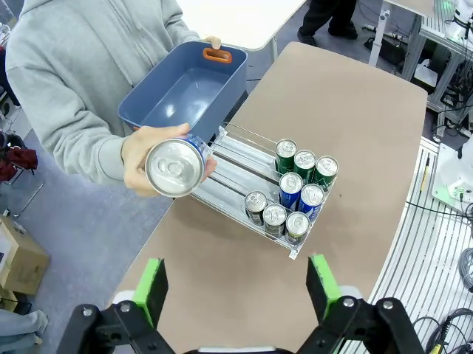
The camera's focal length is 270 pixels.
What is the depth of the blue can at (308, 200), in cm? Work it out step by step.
Physical size ≈ 4.6 cm
Opposite edges: (300, 198), (321, 205)
Size in pixels = √((321 - 300)² + (205 - 198)²) = 22 px
Distance from the camera = focal length × physical size / size in pixels = 270 × 4.6 / 22 = 56.5 cm
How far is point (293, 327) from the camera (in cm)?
56.6
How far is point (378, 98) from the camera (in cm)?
81.1
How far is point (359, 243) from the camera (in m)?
0.628
